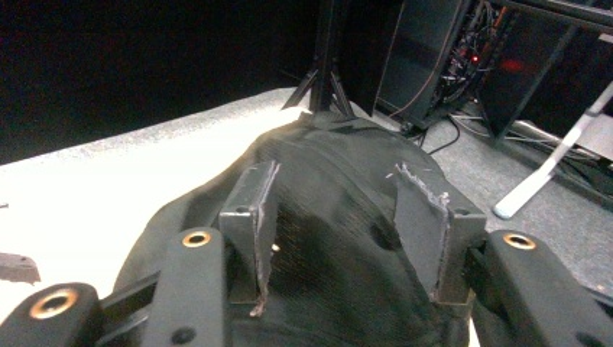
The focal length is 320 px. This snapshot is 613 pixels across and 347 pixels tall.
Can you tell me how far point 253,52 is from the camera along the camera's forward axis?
4.090ft

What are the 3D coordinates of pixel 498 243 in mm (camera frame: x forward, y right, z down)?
(68, 42, 15)

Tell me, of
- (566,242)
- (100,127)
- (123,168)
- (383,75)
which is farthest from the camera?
(383,75)

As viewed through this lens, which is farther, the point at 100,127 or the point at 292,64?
the point at 292,64

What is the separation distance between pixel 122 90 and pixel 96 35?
17.3 cm

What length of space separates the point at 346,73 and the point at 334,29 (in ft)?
1.259

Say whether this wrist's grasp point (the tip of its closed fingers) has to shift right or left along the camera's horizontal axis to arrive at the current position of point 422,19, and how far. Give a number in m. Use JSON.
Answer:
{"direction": "right", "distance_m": 0.494}

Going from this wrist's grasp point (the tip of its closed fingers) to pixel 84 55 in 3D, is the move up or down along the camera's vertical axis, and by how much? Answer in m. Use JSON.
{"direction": "up", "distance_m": 0.339}

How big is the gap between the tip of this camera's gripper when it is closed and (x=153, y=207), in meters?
0.380

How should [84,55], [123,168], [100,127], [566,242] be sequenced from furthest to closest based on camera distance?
[566,242] > [100,127] > [84,55] > [123,168]

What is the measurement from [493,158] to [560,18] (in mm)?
982

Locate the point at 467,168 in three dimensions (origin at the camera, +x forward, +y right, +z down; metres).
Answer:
(1.568, 0.810, -0.024)

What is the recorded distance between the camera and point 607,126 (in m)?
1.247

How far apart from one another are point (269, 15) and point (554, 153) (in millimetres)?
1362

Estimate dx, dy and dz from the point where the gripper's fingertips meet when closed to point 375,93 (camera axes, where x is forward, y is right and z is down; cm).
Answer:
(160.5, 37.0, -44.4)

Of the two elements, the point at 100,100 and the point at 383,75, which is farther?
the point at 383,75

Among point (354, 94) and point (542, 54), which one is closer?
point (542, 54)

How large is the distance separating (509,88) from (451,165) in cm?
45.0

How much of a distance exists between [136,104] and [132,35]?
0.224 metres

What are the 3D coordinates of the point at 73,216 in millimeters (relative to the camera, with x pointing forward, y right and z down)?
(400, -299, 55)

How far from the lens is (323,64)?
1.417 meters

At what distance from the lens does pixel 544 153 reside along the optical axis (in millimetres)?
1726

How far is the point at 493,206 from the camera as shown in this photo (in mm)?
1379

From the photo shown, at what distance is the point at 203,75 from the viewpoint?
1.152 m

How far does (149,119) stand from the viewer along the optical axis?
3.632 feet

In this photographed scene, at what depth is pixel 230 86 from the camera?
1.259 meters

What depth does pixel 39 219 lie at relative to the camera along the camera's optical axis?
15.42 inches
